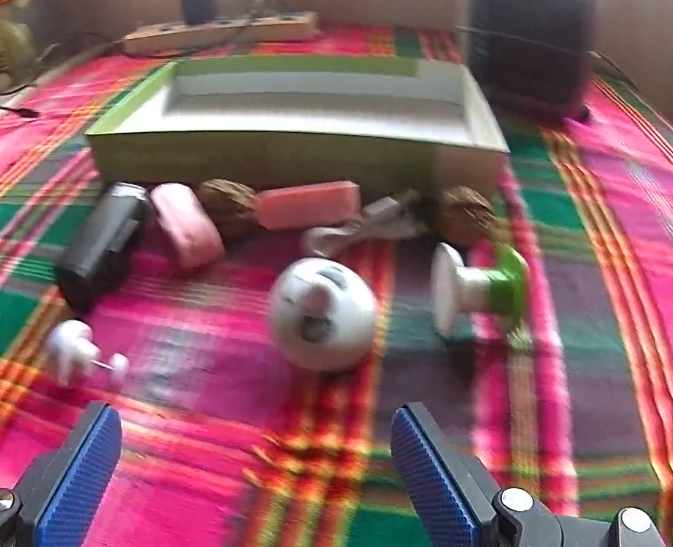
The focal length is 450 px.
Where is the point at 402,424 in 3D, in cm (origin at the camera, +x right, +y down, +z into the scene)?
(1.7, 3.7, 10.7)

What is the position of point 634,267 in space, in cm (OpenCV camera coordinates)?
(16.4, -0.5, 20.8)

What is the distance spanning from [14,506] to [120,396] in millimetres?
94

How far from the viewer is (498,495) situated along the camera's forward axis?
0.244 feet

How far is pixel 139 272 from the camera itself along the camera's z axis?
19.8 cm

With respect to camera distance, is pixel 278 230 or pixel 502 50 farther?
pixel 502 50

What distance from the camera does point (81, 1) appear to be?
1.813ft

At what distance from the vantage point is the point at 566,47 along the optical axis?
0.945 ft

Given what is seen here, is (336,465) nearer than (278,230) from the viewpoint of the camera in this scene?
Yes

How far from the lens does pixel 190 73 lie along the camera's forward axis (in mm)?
343

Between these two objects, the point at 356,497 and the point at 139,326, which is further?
the point at 139,326

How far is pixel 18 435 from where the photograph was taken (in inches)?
5.12

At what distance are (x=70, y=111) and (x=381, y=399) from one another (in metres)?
0.395

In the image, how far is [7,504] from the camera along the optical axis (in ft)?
0.184

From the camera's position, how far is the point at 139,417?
142 millimetres

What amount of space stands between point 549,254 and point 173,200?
0.611 feet

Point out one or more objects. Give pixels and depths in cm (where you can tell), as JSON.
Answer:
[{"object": "dark heater", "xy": [527, 34], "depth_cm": 29.7}, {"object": "black case", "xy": [101, 247], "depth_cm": 17.5}, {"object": "pink case", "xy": [185, 225], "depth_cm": 19.0}, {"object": "pink block", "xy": [306, 204], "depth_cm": 20.3}, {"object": "open green cardboard box", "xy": [298, 122]}, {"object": "green-and-white spool", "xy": [475, 283], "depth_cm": 16.0}]

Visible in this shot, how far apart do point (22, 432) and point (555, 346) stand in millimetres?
213
